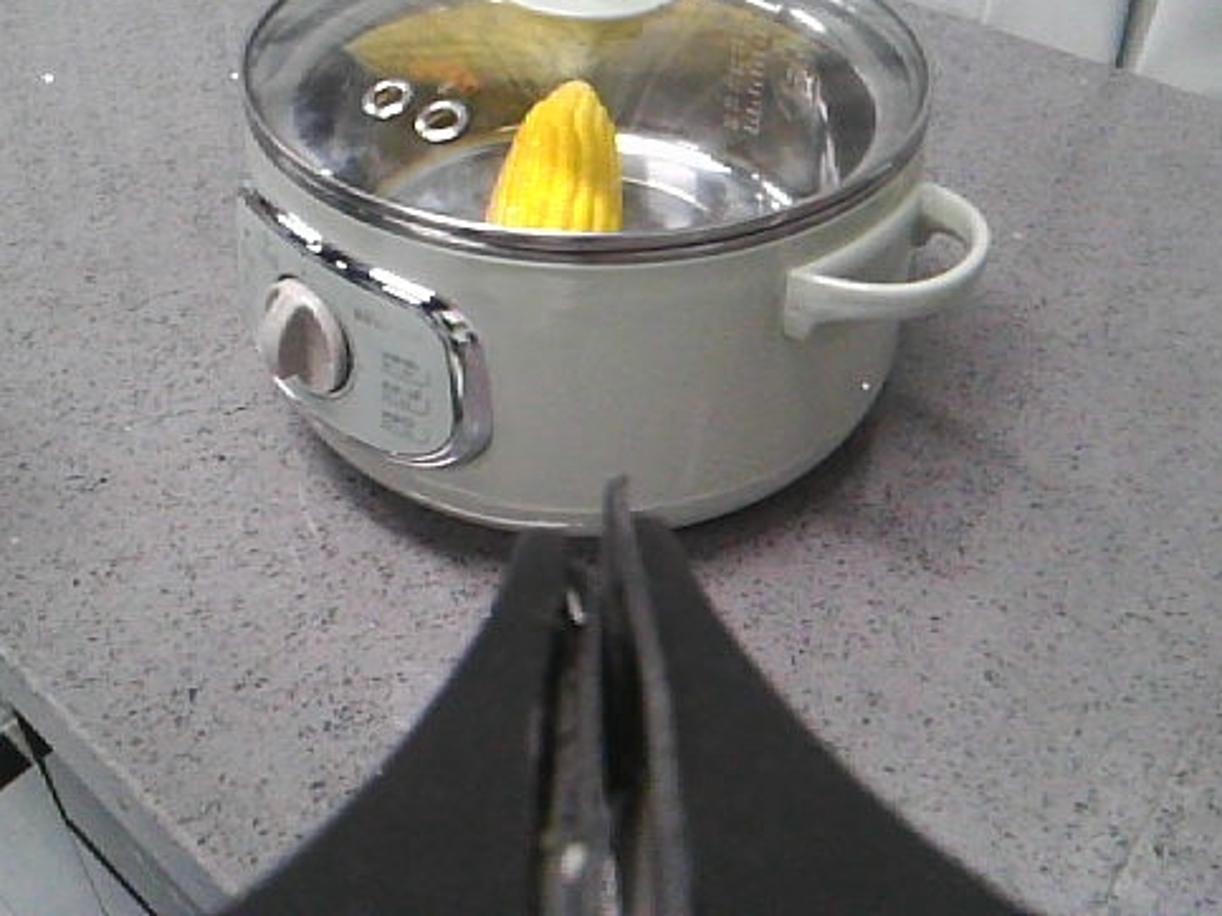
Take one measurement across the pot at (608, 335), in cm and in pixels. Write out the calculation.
Physical size: about 23.4 cm
Edge pixels: (241, 219), (985, 229)
Size in the image = sqrt((985 - 241)^2 + (229 - 219)^2) = 744 px
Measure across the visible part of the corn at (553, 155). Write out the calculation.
Physical size: about 4.4 cm
Edge pixels: (507, 155), (621, 155)
Size in the image = 621 - 507 = 114 px
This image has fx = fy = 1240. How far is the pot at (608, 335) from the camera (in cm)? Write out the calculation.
Depth = focal length * physical size / size in the image = 1240 * 23.4 / 744 = 39.0 cm
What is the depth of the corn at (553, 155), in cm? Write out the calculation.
Depth = focal length * physical size / size in the image = 1240 * 4.4 / 114 = 47.9 cm
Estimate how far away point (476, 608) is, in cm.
41.6
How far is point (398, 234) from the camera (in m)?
0.356
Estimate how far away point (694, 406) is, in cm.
37.9
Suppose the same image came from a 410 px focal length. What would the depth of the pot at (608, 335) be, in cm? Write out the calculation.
Depth = focal length * physical size / size in the image = 410 * 23.4 / 744 = 12.9 cm
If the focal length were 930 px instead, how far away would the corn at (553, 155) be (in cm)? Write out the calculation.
Depth = focal length * physical size / size in the image = 930 * 4.4 / 114 = 35.9 cm
